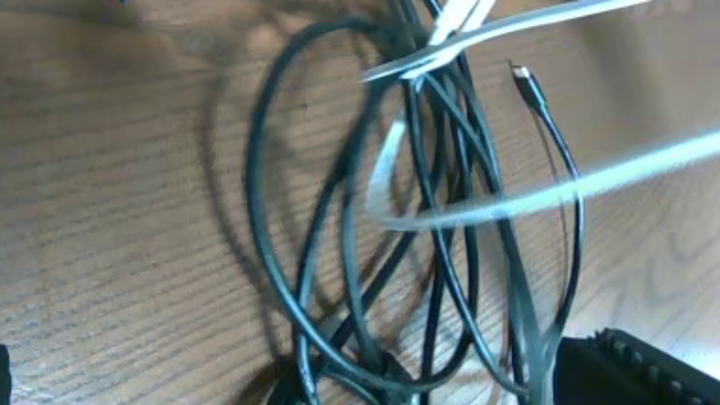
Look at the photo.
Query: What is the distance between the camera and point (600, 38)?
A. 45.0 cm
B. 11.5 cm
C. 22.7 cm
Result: A.
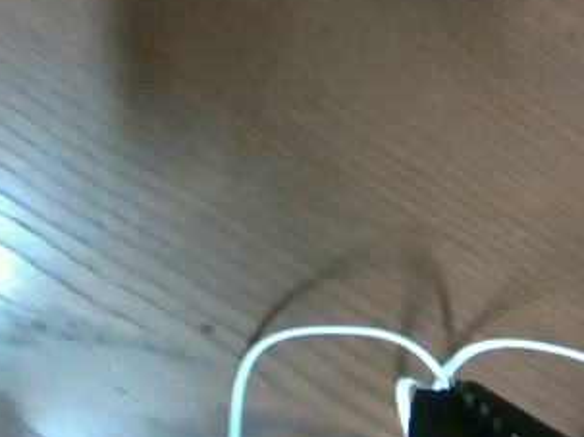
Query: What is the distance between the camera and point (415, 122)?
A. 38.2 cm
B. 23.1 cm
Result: B.
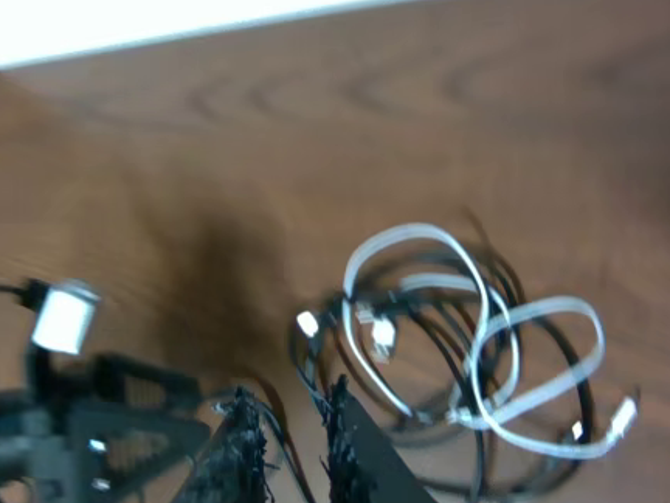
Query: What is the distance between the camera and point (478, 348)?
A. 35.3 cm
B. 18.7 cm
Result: A.
